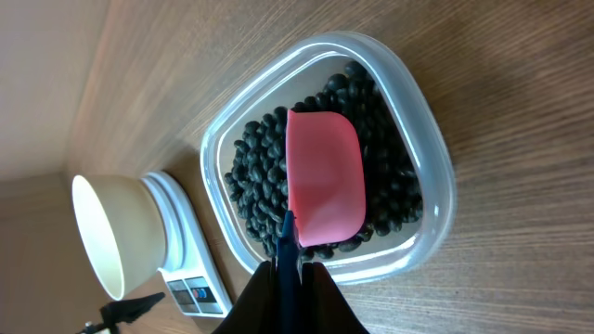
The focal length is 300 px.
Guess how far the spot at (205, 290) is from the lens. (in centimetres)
39.0 cm
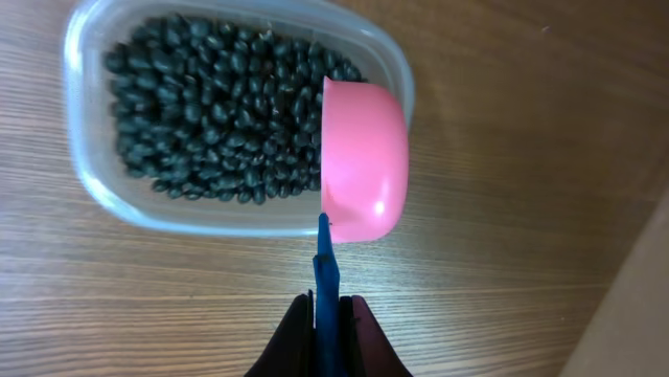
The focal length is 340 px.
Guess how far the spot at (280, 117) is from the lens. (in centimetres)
18.7 cm
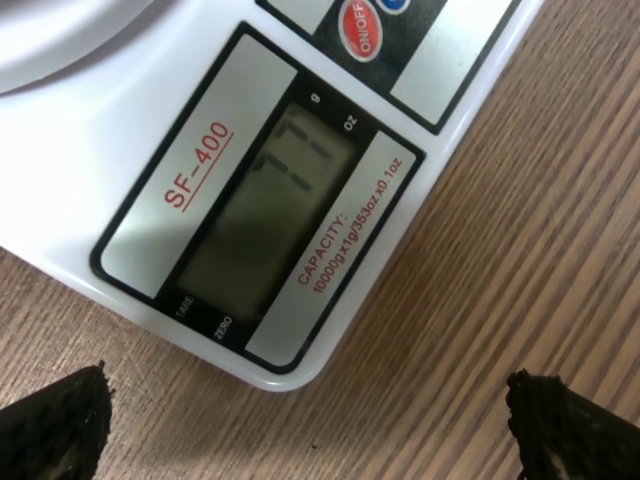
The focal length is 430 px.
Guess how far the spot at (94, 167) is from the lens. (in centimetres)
9.7 cm
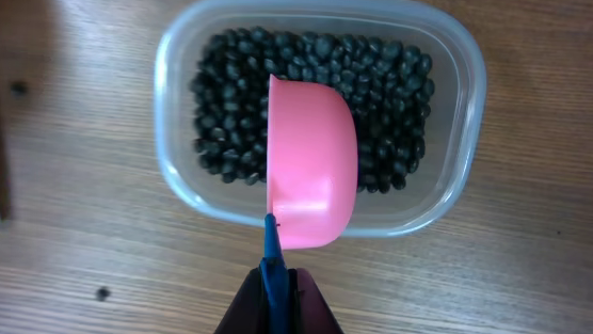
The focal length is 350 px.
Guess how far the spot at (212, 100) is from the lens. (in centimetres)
19.5 cm
